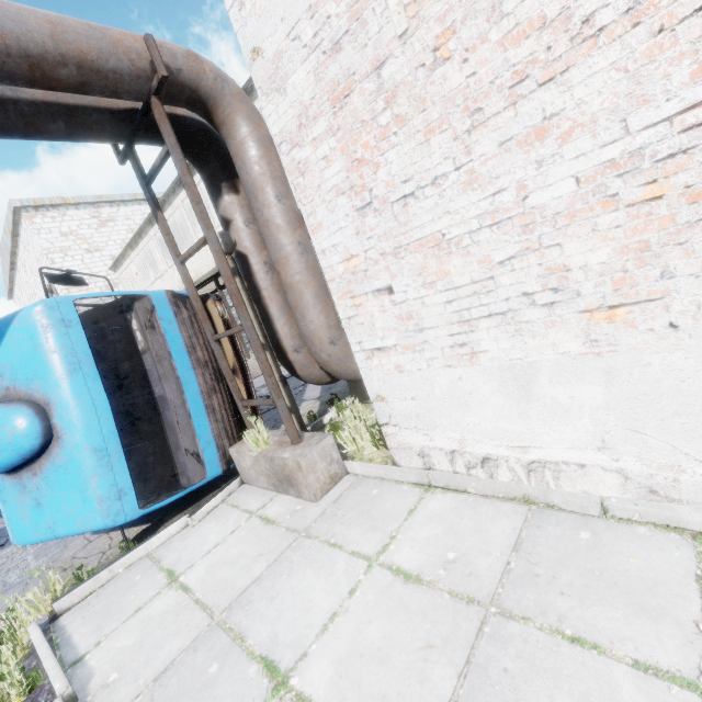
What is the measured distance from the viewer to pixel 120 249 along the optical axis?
1950cm

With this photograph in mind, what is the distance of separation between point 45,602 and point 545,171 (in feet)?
20.7

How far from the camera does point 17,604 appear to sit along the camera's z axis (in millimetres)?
3600

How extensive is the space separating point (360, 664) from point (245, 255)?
474 cm

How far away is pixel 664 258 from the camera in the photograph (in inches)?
79.8

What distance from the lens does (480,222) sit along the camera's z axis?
2586mm

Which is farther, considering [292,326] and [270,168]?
[292,326]

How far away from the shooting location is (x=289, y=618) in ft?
8.91

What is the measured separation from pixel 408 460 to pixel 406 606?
1.65 m

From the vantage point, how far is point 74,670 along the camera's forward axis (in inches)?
117

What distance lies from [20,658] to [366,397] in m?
5.24

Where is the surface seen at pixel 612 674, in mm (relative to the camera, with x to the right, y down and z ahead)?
(1292, 1595, 1733)

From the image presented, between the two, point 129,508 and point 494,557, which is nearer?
point 494,557

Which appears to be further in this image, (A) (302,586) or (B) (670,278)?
(A) (302,586)

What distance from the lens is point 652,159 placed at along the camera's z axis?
1.92 m

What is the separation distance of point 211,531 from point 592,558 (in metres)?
3.97

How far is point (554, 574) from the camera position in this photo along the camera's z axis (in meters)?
2.31

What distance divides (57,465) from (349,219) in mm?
4325

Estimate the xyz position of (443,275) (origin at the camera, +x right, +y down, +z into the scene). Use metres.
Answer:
(0.77, -0.63, 2.92)

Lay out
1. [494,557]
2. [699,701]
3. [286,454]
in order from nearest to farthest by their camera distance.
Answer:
[699,701] → [494,557] → [286,454]

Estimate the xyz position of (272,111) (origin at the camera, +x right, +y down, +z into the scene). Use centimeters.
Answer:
(-77, -234, 343)

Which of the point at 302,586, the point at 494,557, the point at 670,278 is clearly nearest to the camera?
the point at 670,278

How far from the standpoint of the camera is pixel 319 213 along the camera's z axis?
3518 millimetres
